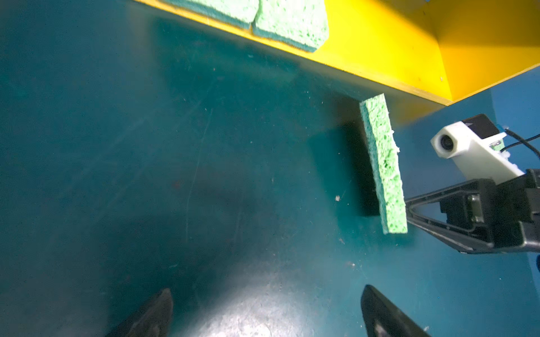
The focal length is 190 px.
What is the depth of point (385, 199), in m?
0.18
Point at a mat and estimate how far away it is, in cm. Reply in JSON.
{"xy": [382, 163], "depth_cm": 17.9}
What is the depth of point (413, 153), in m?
0.27
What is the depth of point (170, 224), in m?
0.12
